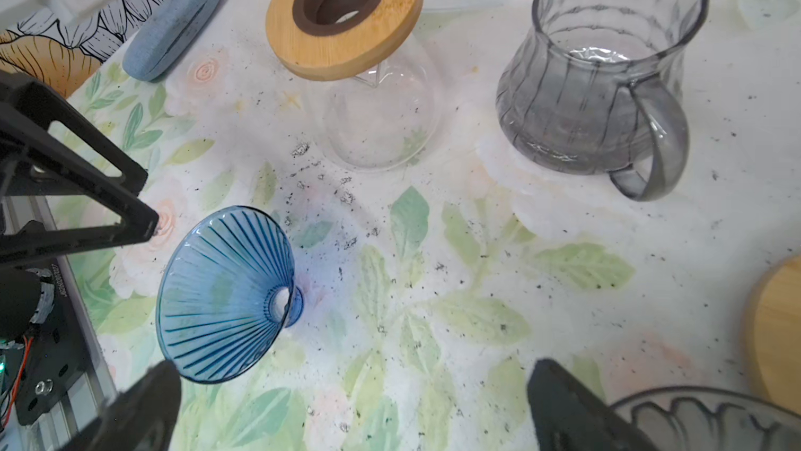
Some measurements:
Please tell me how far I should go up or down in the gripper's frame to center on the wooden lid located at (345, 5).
up 7.6 cm
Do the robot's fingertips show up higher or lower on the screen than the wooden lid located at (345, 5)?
lower
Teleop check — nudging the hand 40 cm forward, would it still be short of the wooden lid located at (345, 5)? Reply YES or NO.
NO
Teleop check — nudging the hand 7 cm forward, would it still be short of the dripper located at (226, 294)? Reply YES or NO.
YES
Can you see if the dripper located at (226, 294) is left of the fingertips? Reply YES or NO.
YES
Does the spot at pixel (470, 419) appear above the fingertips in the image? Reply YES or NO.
NO
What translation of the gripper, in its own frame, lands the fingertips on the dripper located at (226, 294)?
left 8.7 cm, then down 9.2 cm, then forward 12.5 cm
